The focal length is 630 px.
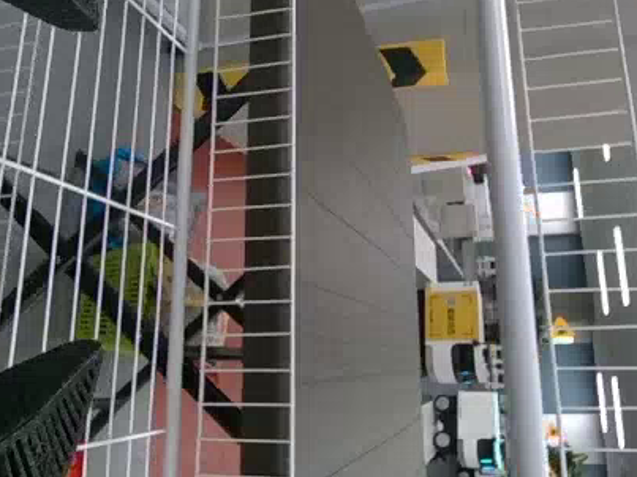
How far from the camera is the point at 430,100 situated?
1.772 m

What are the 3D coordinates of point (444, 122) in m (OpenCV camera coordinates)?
(0.396, -0.365, 1.915)

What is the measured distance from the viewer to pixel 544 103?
1.761 meters

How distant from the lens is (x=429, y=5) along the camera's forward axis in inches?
63.98

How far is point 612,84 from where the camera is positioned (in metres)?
1.649

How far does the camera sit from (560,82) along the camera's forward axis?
1.637m

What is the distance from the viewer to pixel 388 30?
5.439ft

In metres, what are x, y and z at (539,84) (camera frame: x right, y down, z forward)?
(0.605, -0.422, 1.647)

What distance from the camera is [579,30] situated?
1488 millimetres

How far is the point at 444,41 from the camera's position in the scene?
1.600 metres

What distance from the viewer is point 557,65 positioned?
1.564m
